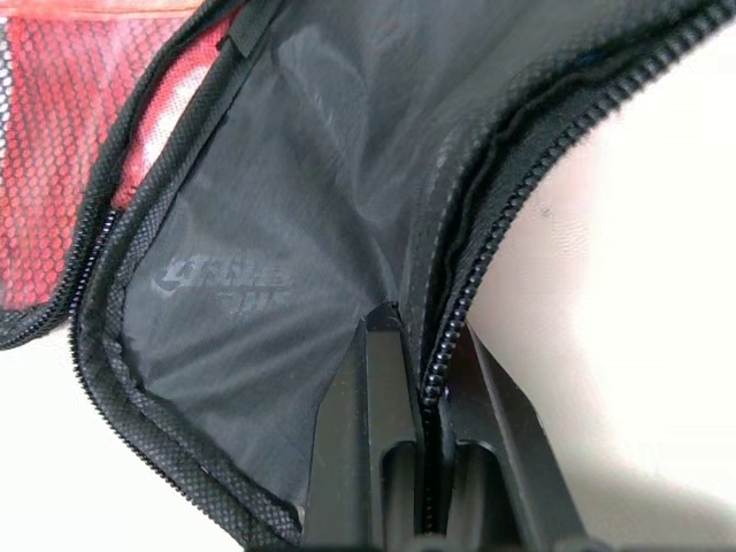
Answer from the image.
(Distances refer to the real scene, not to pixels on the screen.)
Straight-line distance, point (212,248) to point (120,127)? Roughly 2.0 in
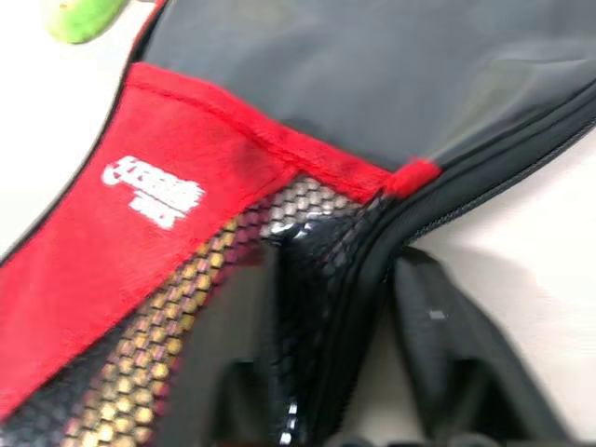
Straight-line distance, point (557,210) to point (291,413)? Roughly 3.2 in
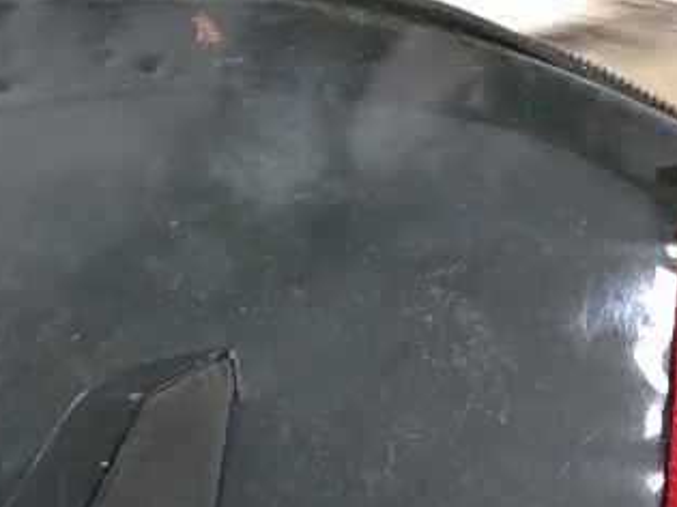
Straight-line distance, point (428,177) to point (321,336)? Roughly 1.2 in
